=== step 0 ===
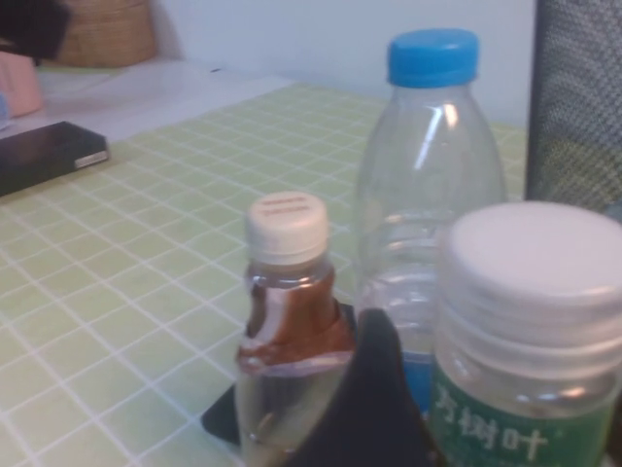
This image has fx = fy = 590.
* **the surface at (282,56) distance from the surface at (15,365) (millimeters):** 635
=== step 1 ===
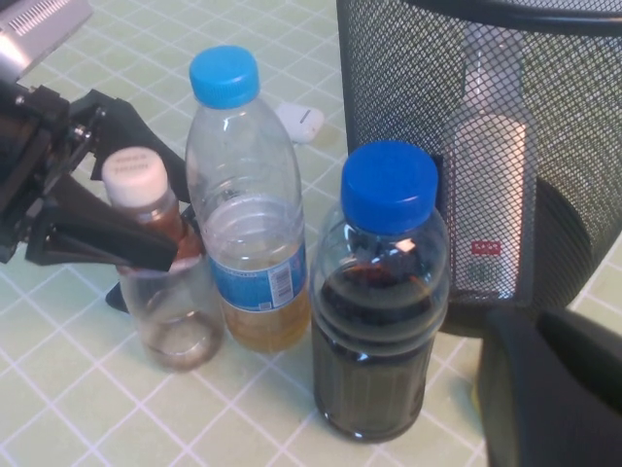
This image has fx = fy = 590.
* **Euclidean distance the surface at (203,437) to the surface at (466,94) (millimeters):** 273
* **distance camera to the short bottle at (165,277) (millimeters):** 349
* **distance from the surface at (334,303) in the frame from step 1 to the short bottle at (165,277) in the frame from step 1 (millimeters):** 114
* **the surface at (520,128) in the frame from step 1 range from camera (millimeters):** 294
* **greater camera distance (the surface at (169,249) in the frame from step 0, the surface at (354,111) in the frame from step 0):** surface at (354,111) in the frame from step 0
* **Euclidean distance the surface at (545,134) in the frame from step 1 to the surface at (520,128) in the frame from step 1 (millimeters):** 12
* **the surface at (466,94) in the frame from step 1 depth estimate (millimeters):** 290
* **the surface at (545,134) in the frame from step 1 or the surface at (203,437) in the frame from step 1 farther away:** surface at (203,437) in the frame from step 1
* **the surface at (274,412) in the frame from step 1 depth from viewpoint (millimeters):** 407
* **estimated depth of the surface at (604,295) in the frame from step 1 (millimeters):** 463
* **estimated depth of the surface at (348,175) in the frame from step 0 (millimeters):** 590
